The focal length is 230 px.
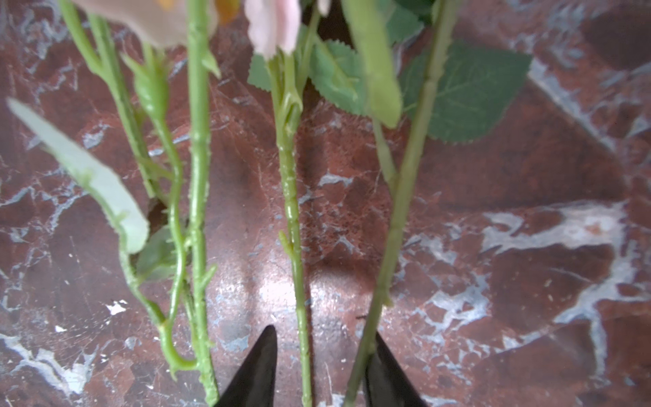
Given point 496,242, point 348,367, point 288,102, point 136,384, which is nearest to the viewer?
point 288,102

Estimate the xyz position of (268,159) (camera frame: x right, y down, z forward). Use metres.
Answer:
(-0.022, -0.019, 0.103)

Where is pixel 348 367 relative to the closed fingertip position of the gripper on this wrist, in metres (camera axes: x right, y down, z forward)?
(0.015, 0.031, 0.028)

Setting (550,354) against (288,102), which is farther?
(550,354)

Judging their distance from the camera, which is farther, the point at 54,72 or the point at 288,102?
the point at 54,72

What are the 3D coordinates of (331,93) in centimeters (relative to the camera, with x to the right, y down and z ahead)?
(0.5, -3.9, 8.7)

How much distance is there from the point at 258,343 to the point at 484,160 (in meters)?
0.11

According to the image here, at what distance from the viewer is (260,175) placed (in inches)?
4.14

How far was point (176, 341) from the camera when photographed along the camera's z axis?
13.6 cm

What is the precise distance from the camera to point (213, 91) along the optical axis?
0.327ft

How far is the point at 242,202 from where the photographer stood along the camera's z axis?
0.359 feet

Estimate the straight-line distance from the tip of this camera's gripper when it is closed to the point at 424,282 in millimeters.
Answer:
53

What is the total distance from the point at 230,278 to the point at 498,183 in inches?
5.14

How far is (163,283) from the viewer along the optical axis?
0.415ft

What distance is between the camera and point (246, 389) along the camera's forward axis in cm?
6.4

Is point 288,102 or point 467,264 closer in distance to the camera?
point 288,102

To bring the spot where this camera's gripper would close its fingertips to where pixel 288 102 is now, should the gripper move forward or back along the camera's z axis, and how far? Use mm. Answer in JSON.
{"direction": "back", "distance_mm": 19}

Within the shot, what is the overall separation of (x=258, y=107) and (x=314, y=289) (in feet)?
0.28

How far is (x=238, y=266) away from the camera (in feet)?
0.39

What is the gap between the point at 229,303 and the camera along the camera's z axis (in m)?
0.12

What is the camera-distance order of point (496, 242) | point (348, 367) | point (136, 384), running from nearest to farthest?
point (496, 242)
point (348, 367)
point (136, 384)

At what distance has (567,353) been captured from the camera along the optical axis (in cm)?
10.5

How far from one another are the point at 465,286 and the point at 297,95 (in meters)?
0.10

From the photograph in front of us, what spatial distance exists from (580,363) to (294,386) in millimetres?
140

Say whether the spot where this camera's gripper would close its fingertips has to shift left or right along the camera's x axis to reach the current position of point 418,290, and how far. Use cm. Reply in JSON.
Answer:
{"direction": "right", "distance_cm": 4.7}

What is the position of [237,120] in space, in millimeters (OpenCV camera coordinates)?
(-35, -35, 101)

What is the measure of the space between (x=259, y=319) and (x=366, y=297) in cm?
5.9
